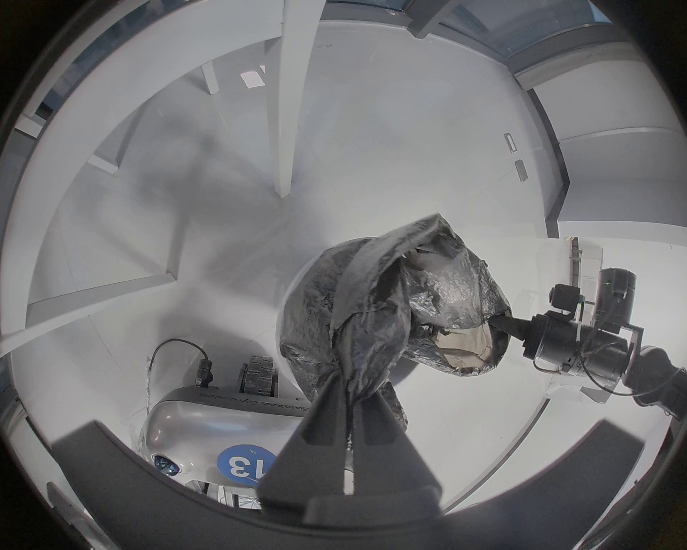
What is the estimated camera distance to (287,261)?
0.41 meters

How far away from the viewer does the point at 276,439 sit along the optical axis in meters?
0.21

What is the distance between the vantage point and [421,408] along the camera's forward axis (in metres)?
0.62

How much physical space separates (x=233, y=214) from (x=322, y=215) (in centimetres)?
20.1

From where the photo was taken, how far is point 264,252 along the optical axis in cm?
39.2

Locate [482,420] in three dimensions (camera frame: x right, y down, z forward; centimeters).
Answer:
(89.4, 92.8, 81.9)

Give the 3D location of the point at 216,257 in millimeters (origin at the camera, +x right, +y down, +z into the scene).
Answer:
(-279, -40, 360)

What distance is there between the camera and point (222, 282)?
14.58 inches

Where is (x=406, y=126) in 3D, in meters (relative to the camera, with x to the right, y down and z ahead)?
(0.193, -0.461, 0.460)

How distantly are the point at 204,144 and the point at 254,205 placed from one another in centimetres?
20.9

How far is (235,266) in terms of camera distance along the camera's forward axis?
0.38 meters

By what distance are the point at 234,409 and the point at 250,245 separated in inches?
12.44

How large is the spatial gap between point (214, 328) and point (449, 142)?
0.92 metres

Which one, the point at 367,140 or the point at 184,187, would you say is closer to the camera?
the point at 184,187

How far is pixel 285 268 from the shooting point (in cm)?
41.1

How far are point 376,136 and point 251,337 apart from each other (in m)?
0.62

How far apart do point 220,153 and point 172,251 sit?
24.9 cm

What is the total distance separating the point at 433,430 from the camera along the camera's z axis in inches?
26.50

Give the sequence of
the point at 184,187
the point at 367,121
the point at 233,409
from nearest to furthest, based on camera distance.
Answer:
1. the point at 233,409
2. the point at 184,187
3. the point at 367,121

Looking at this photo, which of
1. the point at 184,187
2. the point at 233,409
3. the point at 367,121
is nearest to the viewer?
the point at 233,409

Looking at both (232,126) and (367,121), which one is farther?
(367,121)

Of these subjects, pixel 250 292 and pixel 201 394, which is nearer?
pixel 201 394

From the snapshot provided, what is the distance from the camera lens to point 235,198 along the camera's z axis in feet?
1.17
